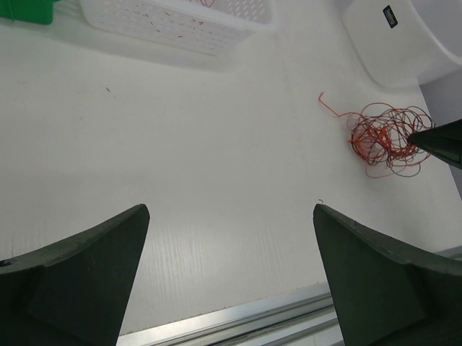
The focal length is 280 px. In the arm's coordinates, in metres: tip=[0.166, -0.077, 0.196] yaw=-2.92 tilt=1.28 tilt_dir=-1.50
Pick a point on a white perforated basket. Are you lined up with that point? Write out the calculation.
White perforated basket: at (185, 24)
Spot straight below the gripper: (139, 250)
Gap right in the image ≈ 0.009 m
Gap up in the image ≈ 0.258 m
Image right, in the arm's axes = (cos(yaw), sin(yaw)) = (cos(-2.92), sin(-2.92)) = (-0.976, -0.220)
Image up, in the arm's axes = (-sin(yaw), cos(yaw)) = (0.220, -0.976)
Move = gap right * image right + gap up * image up = 0.009 * (-0.976, -0.220) + 0.258 * (0.220, -0.976) = (0.048, -0.254) m
Goal = tip + move = (0.166, -0.077) + (0.048, -0.254) = (0.214, -0.331) m
Length of the move = sqrt(0.048^2 + (-0.254)^2) = 0.258 m
Lined up (within 0.02 m)? 0.258 >= 0.02, so no
